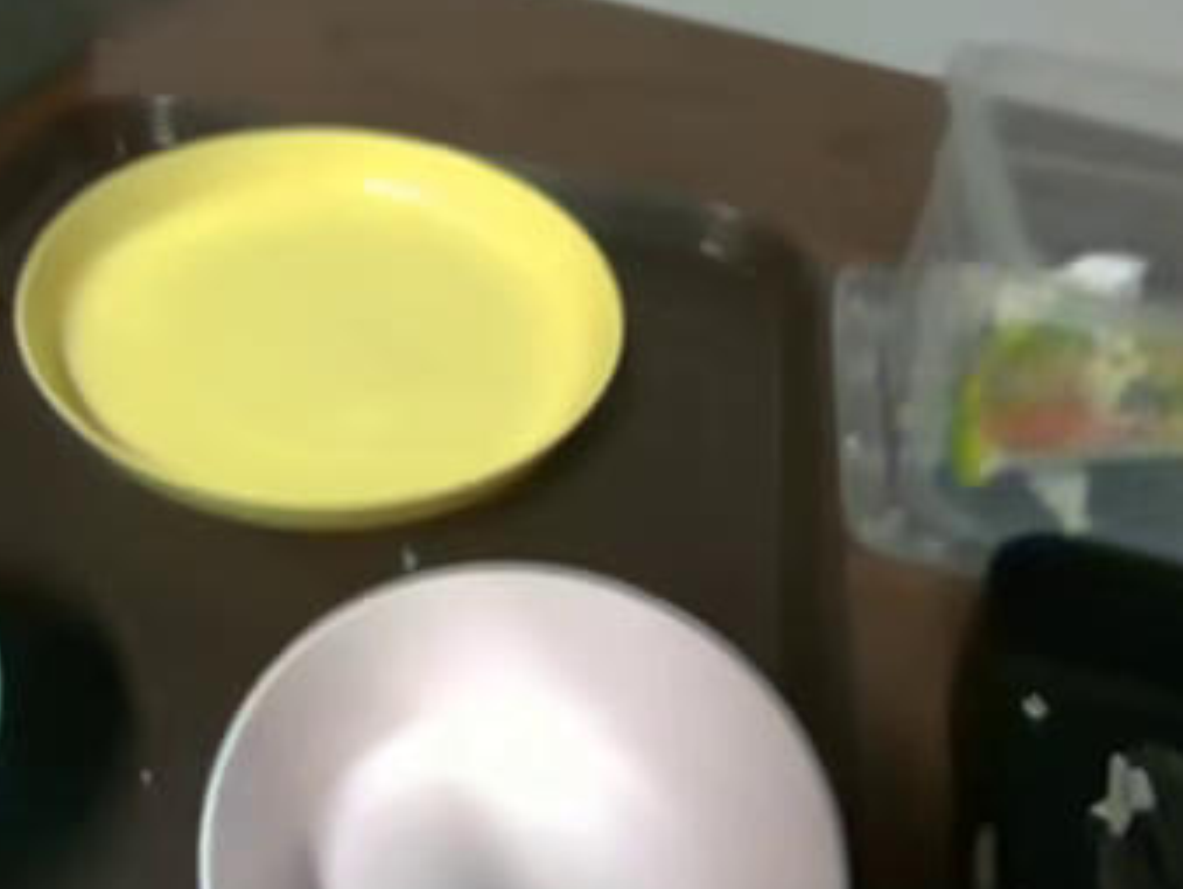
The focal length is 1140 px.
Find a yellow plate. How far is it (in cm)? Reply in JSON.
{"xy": [327, 309], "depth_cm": 37.6}
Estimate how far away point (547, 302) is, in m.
0.383
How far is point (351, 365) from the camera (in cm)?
35.8
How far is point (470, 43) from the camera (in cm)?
53.6
